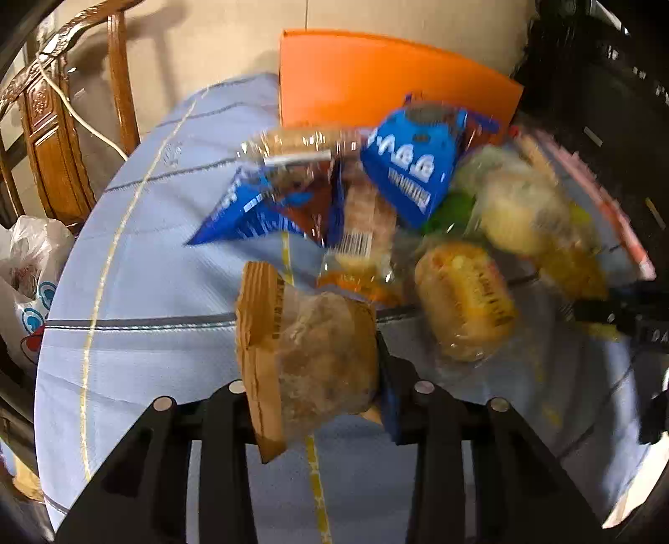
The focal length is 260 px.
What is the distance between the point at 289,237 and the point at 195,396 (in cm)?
11.9

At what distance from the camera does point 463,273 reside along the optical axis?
126 mm

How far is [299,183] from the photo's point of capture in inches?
6.06

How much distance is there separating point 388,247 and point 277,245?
73 millimetres

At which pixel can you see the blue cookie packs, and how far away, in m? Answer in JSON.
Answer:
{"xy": [413, 167], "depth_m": 0.144}

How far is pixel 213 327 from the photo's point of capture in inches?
5.40

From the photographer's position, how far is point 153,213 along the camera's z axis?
0.18m

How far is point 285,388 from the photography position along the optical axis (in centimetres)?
7.4

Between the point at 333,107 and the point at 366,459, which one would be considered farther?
the point at 333,107

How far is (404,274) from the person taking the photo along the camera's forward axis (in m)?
0.15

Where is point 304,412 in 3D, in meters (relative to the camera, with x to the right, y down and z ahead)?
(-0.008, 0.044, 0.075)

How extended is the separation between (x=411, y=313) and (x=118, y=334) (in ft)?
0.64

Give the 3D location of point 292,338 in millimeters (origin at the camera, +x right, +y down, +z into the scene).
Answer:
(-13, 20, 82)

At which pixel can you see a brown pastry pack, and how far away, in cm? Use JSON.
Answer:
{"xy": [309, 364], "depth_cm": 8.0}

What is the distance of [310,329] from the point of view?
0.286 feet

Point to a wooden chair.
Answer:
(62, 125)

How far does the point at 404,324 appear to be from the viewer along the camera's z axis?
0.14 meters

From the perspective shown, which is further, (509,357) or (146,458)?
(509,357)

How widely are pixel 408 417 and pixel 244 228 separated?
0.14 m

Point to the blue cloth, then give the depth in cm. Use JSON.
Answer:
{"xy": [138, 301], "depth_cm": 14.1}

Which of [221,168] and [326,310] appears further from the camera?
[221,168]
